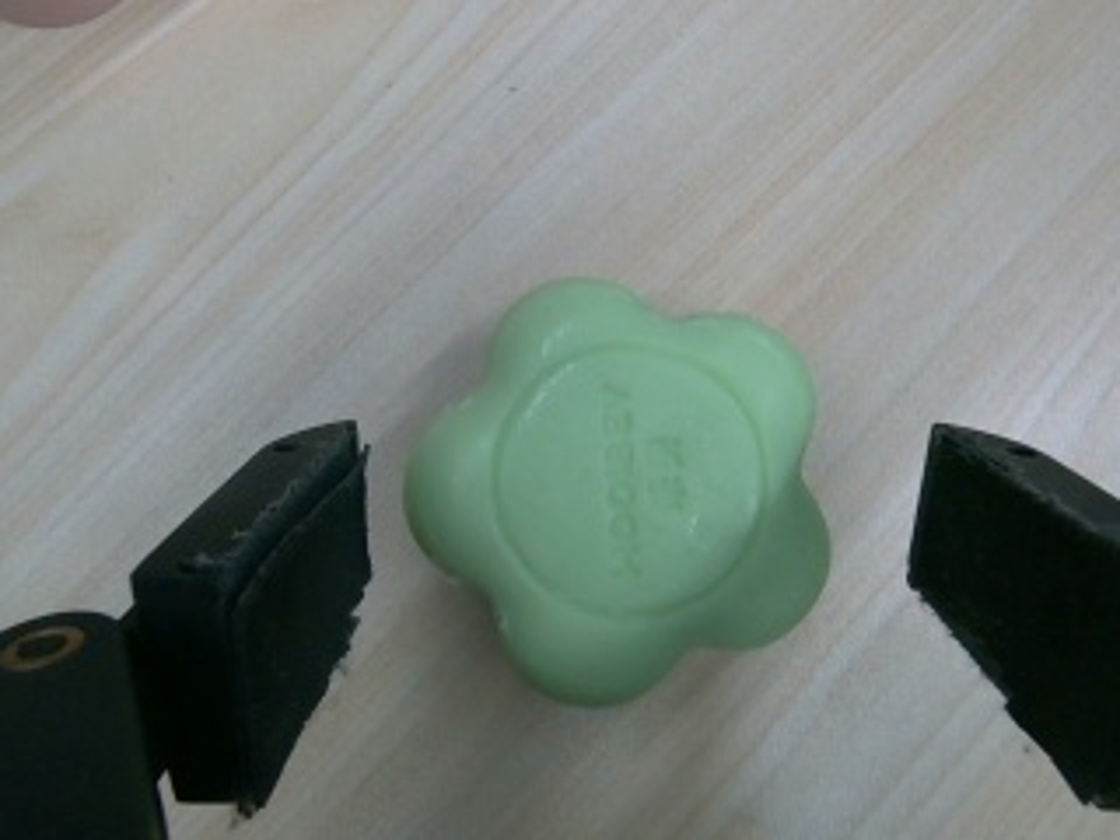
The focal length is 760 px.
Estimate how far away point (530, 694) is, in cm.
13.5
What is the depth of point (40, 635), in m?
0.064
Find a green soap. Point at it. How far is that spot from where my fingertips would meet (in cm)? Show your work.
Where the fingertips would meet: at (643, 463), depth ≈ 11.2 cm
Green soap: at (614, 505), depth ≈ 10.4 cm
Forward = object depth - fingertip depth = 10.4 - 11.2 = -0.8 cm
Right of the fingertips ≈ -0.5 cm
Down from the fingertips ≈ 0.5 cm
Total distance = √(forward² + right² + down²) = √((-0.8)² + (-0.5)² + 0.5²) = 1.1 cm
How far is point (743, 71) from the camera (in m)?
0.155
